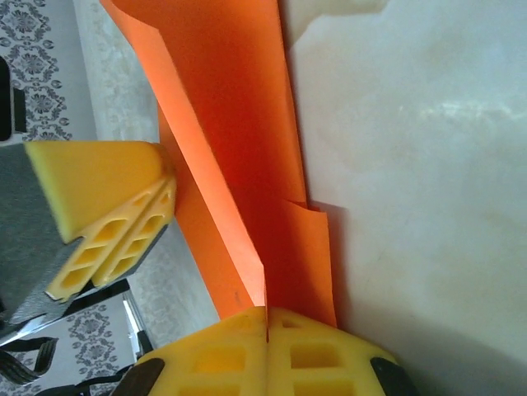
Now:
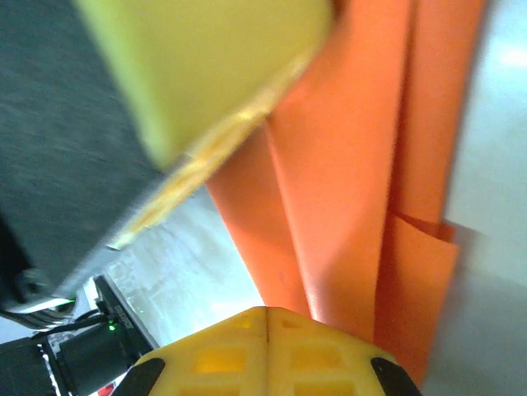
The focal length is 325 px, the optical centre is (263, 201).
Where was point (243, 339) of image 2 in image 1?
on the gripper
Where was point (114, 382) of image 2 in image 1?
out of view
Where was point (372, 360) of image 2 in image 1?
on the gripper
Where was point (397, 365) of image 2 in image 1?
on the gripper
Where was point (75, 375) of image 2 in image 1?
out of view
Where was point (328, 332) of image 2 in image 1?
on the gripper
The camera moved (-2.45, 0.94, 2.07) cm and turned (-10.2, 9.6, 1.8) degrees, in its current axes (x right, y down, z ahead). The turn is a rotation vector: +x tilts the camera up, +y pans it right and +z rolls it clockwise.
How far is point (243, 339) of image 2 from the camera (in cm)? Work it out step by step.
Match in image 1: it moves with the camera, so can't triangulate
Estimated depth: about 7.1 cm
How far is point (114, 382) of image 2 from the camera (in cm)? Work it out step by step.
Match in image 1: out of view, so can't triangulate
Estimated depth: about 34.1 cm
